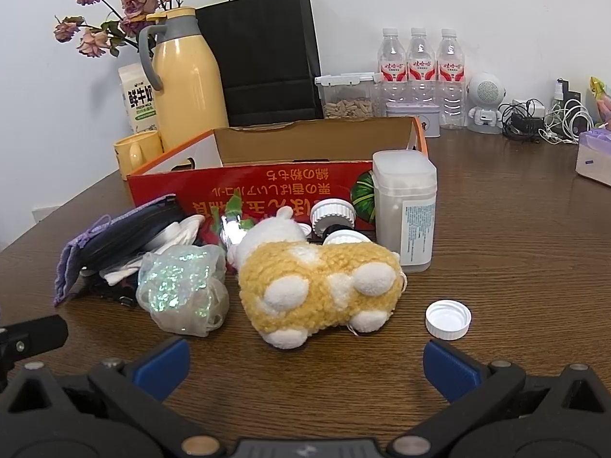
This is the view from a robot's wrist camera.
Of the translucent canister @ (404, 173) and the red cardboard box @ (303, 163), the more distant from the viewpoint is the red cardboard box.
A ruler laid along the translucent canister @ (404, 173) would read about 98 mm.
